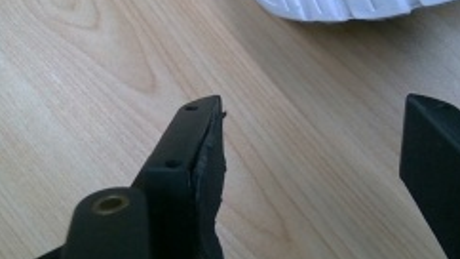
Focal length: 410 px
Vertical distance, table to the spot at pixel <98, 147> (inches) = 0.0
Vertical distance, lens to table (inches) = 6.5
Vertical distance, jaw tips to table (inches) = 2.1
